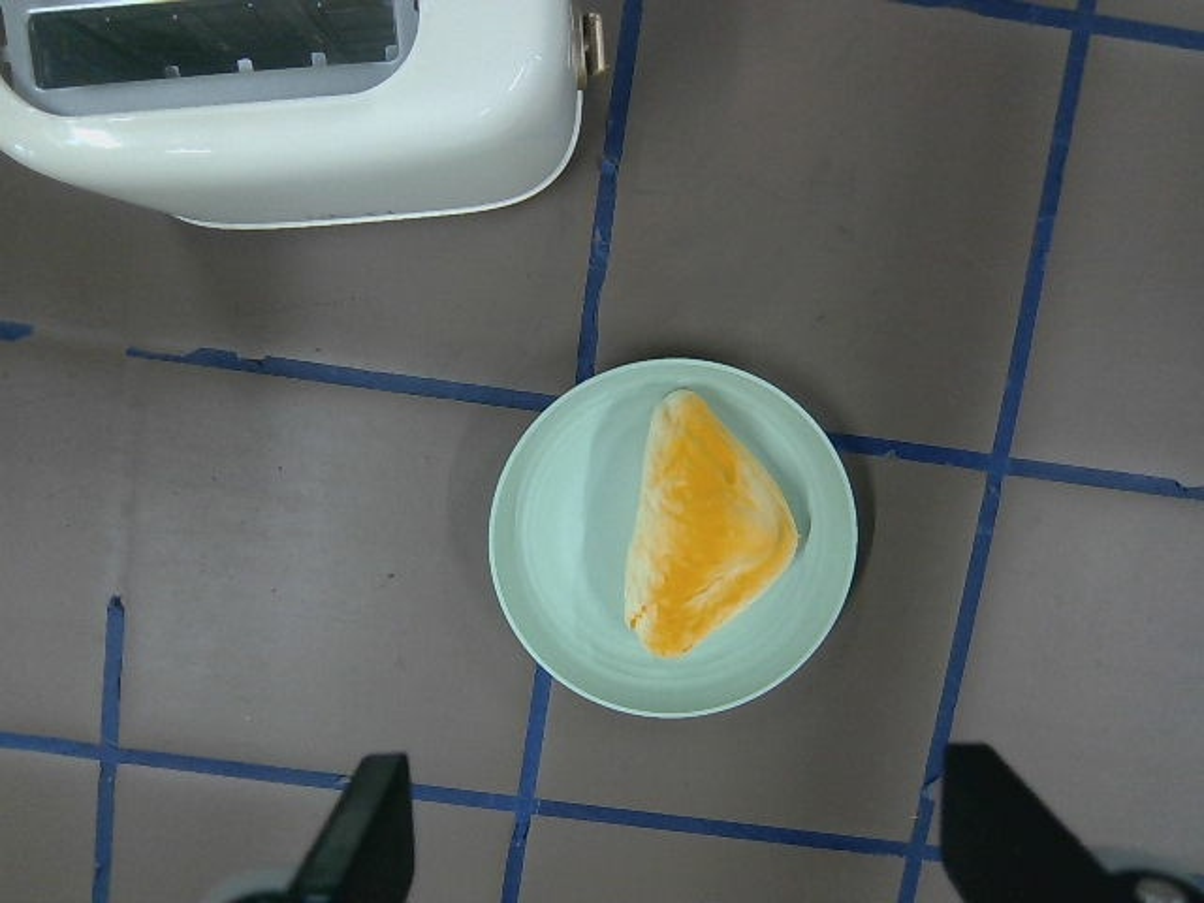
Which is the more faraway one, the pale green plate or the toaster? the pale green plate
Check whether the pale green plate measures more than 14 centimetres from side to side. Answer yes or no. yes
